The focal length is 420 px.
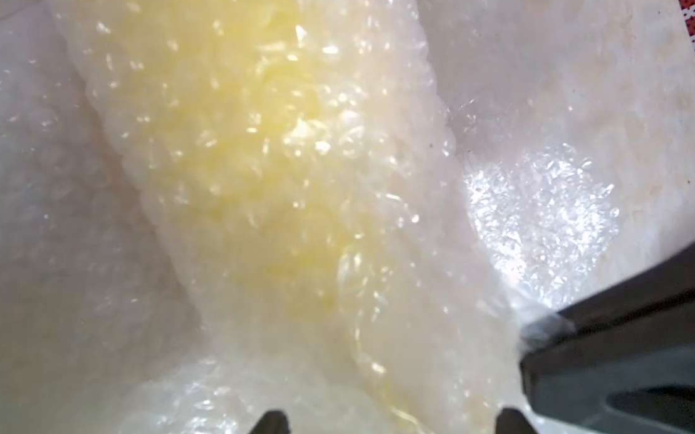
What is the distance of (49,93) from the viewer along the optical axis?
0.452 ft

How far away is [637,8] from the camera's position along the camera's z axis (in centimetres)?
34.6

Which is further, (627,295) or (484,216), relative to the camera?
(484,216)

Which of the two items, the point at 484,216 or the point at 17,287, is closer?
the point at 17,287

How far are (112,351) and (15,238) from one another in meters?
0.042

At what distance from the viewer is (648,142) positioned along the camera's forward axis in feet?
1.088

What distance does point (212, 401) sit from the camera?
0.155 m

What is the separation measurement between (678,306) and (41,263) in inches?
6.57

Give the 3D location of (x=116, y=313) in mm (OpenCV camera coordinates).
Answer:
(-73, 28, 144)

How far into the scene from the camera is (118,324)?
14.4 cm

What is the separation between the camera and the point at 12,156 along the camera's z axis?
13.4cm

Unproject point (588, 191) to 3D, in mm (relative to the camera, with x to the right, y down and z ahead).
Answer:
(171, -17, 281)

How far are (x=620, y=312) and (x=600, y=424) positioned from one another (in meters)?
0.025

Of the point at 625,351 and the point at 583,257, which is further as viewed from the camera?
the point at 583,257

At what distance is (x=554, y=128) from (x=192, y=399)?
0.251 m

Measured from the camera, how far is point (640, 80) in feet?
1.104

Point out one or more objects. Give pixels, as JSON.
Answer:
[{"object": "wrapped yellow goblet", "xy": [212, 83]}]

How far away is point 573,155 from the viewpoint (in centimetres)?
27.6
